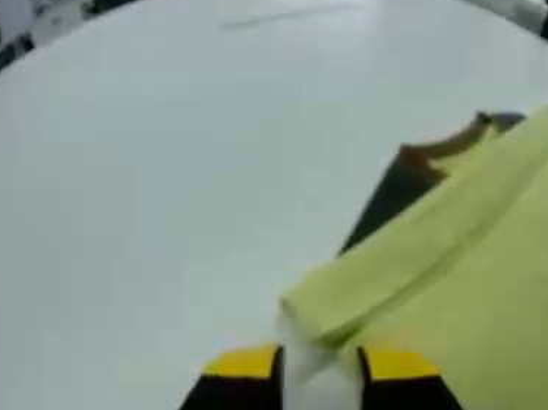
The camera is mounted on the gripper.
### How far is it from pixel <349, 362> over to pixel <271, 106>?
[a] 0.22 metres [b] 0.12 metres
[a] 0.22 metres

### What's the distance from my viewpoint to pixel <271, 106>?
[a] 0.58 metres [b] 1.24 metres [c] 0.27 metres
[c] 0.27 metres

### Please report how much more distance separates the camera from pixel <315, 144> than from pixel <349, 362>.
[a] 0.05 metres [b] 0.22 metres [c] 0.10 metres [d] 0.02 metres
[c] 0.10 metres

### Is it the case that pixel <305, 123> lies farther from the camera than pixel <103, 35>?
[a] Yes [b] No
[b] No

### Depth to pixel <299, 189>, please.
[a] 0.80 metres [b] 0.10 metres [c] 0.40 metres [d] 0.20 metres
[d] 0.20 metres

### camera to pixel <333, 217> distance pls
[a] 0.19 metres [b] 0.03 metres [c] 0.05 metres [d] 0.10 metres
[a] 0.19 metres

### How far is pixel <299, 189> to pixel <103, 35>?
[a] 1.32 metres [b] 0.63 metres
[b] 0.63 metres

